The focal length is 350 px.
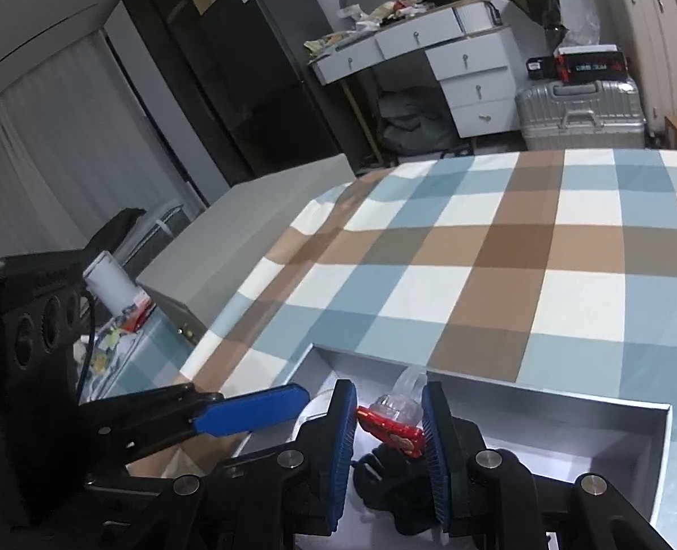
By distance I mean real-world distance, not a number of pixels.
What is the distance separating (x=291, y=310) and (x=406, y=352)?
0.505 ft

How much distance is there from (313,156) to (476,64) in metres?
1.122

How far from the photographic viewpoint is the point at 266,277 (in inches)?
17.67

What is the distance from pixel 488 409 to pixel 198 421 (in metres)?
0.136

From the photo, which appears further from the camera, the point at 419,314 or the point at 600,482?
the point at 419,314

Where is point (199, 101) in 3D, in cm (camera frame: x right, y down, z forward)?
(-108.8, -131.2, 226.5)

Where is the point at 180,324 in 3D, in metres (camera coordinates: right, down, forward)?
(-0.283, 0.081, 0.572)

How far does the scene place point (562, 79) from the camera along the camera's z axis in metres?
0.880

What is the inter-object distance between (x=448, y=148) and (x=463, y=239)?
1.502 metres

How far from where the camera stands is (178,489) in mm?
64

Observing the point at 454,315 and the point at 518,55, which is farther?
the point at 518,55

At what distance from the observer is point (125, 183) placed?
276.1 cm

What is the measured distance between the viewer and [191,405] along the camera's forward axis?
15.5 cm

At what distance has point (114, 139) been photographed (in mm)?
2616

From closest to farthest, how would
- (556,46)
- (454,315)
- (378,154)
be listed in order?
(454,315) → (556,46) → (378,154)

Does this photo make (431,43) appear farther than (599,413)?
Yes

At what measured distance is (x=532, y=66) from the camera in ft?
3.303

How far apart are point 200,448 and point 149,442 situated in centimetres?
15.3

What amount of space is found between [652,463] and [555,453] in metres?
0.064

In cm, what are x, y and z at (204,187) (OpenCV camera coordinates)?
(-127.6, -82.2, 304.6)

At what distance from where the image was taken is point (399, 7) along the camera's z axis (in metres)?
1.287

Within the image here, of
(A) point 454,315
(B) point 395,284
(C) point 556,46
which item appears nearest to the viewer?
(A) point 454,315

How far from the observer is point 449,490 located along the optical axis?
67 mm
